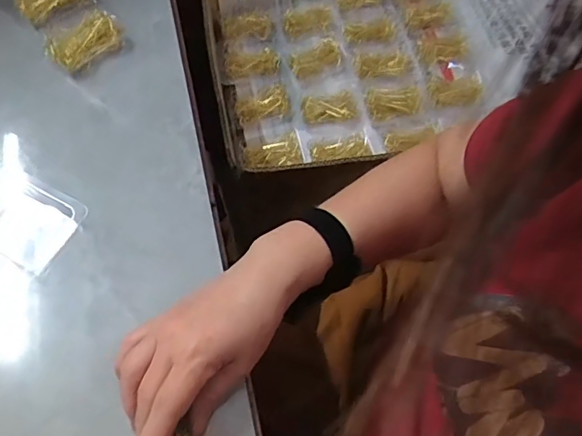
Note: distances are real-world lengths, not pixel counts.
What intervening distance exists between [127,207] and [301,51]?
1.290 feet

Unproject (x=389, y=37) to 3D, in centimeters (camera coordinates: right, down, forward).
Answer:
(14.2, -26.0, 70.2)

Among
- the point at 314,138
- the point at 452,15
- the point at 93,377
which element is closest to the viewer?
the point at 93,377

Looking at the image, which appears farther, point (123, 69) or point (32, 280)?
point (123, 69)

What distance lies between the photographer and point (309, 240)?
367 mm

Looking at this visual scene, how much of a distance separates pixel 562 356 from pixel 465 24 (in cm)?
59.3

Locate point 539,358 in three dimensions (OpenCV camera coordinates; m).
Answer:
(0.131, 0.074, 0.258)

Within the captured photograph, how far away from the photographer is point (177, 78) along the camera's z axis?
0.489 m

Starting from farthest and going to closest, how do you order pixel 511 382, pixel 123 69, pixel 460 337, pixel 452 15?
1. pixel 452 15
2. pixel 123 69
3. pixel 460 337
4. pixel 511 382

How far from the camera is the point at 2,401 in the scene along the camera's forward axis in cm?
35.1

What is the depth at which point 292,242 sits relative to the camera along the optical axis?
1.195 feet

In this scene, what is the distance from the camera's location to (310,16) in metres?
0.713

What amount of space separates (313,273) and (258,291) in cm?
4.7

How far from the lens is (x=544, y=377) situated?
0.257 meters

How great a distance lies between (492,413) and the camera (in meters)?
0.277

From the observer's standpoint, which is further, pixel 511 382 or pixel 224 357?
pixel 224 357

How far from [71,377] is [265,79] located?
1.498 feet

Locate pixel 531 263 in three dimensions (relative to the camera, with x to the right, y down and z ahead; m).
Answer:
(0.130, 0.024, 0.263)

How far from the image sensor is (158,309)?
0.385m

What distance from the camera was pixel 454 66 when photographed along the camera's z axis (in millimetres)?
665

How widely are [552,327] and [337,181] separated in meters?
0.331

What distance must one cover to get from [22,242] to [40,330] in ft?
0.265

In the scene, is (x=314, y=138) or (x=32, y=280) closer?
(x=32, y=280)
